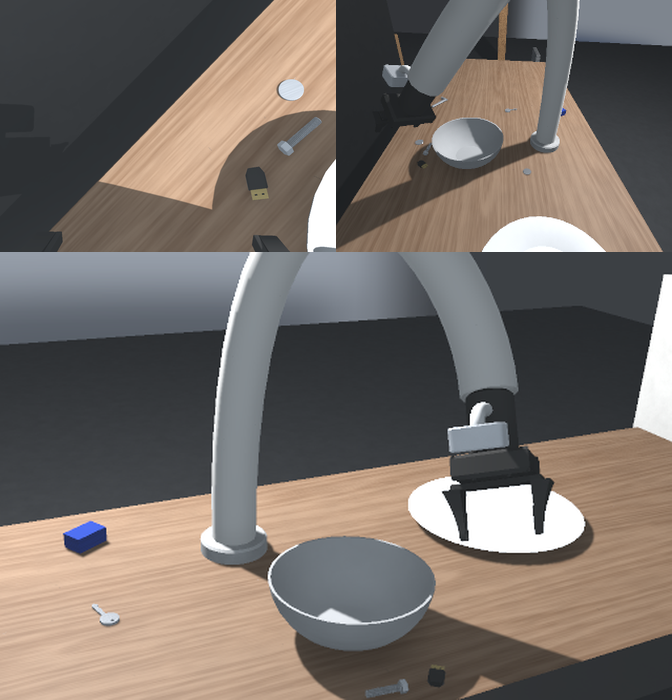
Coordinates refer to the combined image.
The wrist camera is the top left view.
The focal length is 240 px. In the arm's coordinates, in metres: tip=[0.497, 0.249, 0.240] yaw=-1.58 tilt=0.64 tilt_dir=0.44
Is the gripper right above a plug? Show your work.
Plug: at (257, 183)
Where the gripper would land, going straight down: (211, 219)
Error right in the picture ≈ 0.043 m
Error up in the picture ≈ 0.032 m
Picture right, in the arm's axes = (cos(yaw), sin(yaw)) = (cos(-1.58), sin(-1.58)) = (-0.009, -1.000)
Picture up, in the arm's axes = (-sin(yaw), cos(yaw)) = (1.000, -0.009)
Move = error right × picture right + error up × picture up = 0.043 × (-0.009, -1.000) + 0.032 × (1.000, -0.009) = (0.032, -0.043) m
Target = tip + move = (0.497, 0.249) + (0.032, -0.043) = (0.529, 0.206) m
Distance to move = √(0.032² + (-0.043)²) = 0.054 m
Lined up (within 0.02 m)? 0.054 ≥ 0.02, so no
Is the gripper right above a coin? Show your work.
Coin: at (291, 89)
Where the gripper would land, going straight down: (211, 219)
Error right in the picture ≈ 0.085 m
Error up in the picture ≈ 0.126 m
Picture right, in the arm's axes = (cos(yaw), sin(yaw)) = (cos(-1.58), sin(-1.58)) = (-0.009, -1.000)
Picture up, in the arm's axes = (-sin(yaw), cos(yaw)) = (1.000, -0.009)
Move = error right × picture right + error up × picture up = 0.085 × (-0.009, -1.000) + 0.126 × (1.000, -0.009) = (0.125, -0.086) m
Target = tip + move = (0.497, 0.249) + (0.125, -0.086) = (0.622, 0.163) m
Distance to move = √(0.125² + (-0.086)²) = 0.152 m
Lined up (within 0.02 m)? 0.152 ≥ 0.02, so no
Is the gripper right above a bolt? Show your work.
Bolt: at (298, 136)
Where the gripper would land, going straight down: (211, 219)
Error right in the picture ≈ 0.083 m
Error up in the picture ≈ 0.075 m
Picture right, in the arm's axes = (cos(yaw), sin(yaw)) = (cos(-1.58), sin(-1.58)) = (-0.009, -1.000)
Picture up, in the arm's axes = (-sin(yaw), cos(yaw)) = (1.000, -0.009)
Move = error right × picture right + error up × picture up = 0.083 × (-0.009, -1.000) + 0.075 × (1.000, -0.009) = (0.074, -0.084) m
Target = tip + move = (0.497, 0.249) + (0.074, -0.084) = (0.571, 0.165) m
Distance to move = √(0.074² + (-0.084)²) = 0.112 m
Lined up (within 0.02 m)? 0.112 ≥ 0.02, so no
